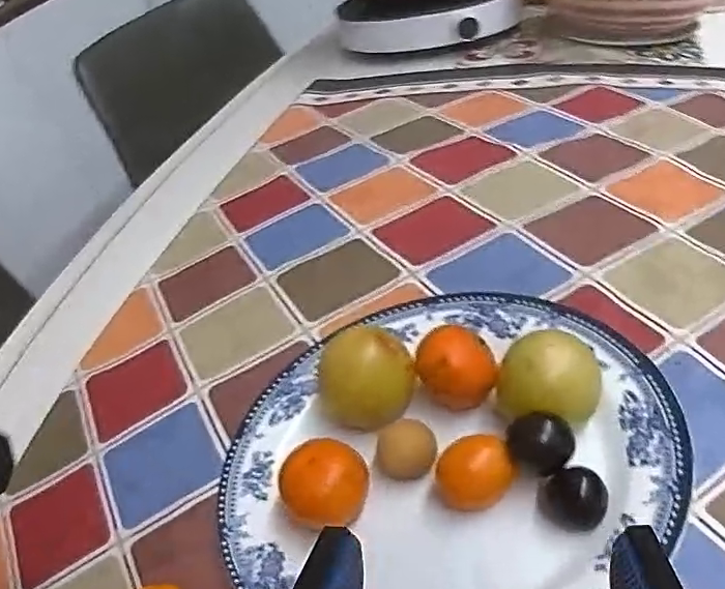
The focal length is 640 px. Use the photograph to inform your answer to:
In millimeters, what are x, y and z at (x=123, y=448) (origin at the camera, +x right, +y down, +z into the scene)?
(-145, 86, 355)

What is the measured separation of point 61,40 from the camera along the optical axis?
3.511ft

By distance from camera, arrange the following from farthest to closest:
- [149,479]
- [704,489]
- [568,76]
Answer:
[568,76], [149,479], [704,489]

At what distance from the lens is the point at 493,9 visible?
71.2 centimetres

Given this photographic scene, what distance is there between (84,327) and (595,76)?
1.770ft

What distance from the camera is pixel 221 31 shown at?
96.6cm

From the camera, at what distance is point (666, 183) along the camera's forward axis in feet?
1.396

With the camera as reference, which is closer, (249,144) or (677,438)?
(677,438)

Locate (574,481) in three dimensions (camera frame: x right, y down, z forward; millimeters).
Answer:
(83, 74, 235)

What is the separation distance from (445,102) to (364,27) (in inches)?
8.09

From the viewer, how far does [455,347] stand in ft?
0.963

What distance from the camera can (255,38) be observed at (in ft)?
3.319

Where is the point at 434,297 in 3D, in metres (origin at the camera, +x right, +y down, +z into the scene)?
(0.041, 0.002, 0.363)

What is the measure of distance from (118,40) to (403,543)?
0.845 meters

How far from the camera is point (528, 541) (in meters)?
0.242

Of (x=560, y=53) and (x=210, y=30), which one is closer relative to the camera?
(x=560, y=53)

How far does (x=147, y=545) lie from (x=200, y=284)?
21.7cm

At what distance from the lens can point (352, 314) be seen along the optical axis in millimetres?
394

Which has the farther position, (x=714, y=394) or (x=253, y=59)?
(x=253, y=59)

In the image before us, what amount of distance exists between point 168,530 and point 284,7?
1738 mm

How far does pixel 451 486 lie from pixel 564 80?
49.9 centimetres

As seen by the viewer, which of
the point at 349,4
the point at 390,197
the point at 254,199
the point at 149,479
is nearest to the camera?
the point at 149,479

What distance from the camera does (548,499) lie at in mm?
243
